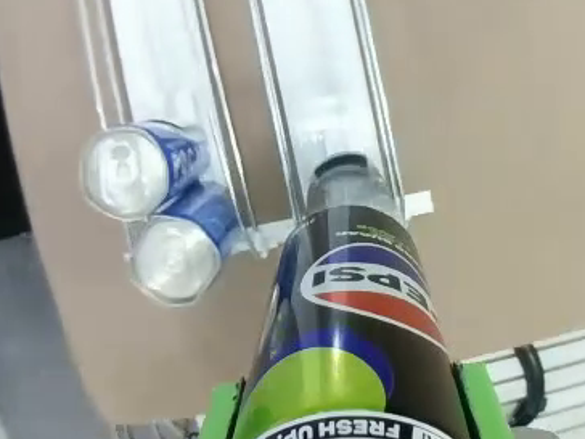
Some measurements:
(1) What's the range from the camera to the black Pepsi can near (x=352, y=311)? Use inches.
Solution: 5.3 inches.
(2) So is the spot at pixel (x=545, y=402) further from the camera than 20 inches, would you say?
Solution: Yep.
(3) How far into the scene is the spot at pixel (x=338, y=2), counting from the camera? Use inches.
Solution: 16.5 inches.
(4) Between the spot at pixel (x=388, y=15) and the spot at pixel (x=354, y=335), which is nearer the lens?
Solution: The spot at pixel (x=354, y=335).
(5) How far from the spot at pixel (x=388, y=15) is the black Pepsi can near (x=352, y=311)? Use inches.
Solution: 13.6 inches.
(6) The spot at pixel (x=73, y=328) — depth? Use inches.
Solution: 19.0 inches.
(7) Looking at this photo, what's the depth of the spot at pixel (x=140, y=86)? Use inches.
Solution: 17.2 inches.
